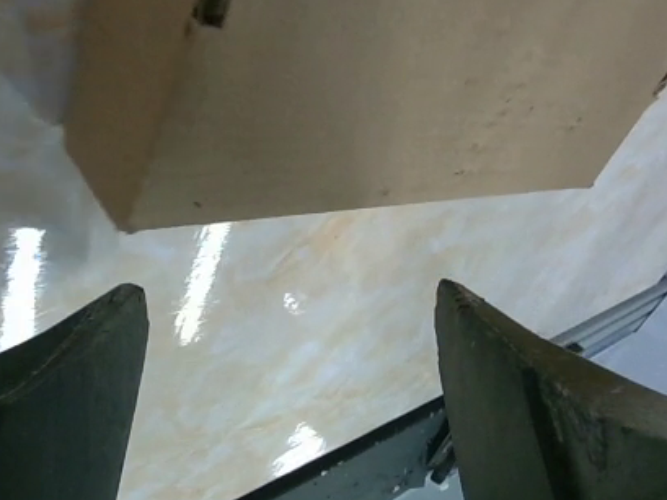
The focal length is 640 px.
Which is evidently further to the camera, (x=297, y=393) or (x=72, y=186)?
(x=297, y=393)

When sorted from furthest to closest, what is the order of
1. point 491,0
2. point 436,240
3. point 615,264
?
point 615,264 → point 436,240 → point 491,0

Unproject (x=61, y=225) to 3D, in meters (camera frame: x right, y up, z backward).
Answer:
(-0.062, 0.006, -0.140)

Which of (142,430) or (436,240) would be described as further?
(436,240)

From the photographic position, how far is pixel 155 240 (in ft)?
0.536

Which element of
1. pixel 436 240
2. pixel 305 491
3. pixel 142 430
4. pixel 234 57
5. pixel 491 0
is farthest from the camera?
pixel 305 491

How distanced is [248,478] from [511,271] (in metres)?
0.178

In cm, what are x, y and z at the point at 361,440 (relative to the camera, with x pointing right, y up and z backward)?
(1.6, -11.6, -39.8)

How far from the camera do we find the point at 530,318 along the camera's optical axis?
45.8 centimetres

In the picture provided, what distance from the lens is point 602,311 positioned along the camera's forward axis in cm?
60.7

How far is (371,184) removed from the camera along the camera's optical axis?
0.146 metres

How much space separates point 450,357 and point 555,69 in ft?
0.270

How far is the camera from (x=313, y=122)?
0.391 feet

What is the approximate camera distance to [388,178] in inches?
5.87

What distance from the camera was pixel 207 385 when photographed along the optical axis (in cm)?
23.1

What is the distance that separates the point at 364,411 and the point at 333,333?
0.110 m

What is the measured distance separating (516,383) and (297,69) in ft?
0.201

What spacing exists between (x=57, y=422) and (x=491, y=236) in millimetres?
251

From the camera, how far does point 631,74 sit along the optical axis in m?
0.203

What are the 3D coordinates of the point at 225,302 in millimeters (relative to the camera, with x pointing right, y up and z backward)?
(-35, -16, -203)

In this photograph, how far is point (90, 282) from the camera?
158mm

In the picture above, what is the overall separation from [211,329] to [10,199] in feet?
0.305

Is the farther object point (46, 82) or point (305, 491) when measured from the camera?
point (305, 491)
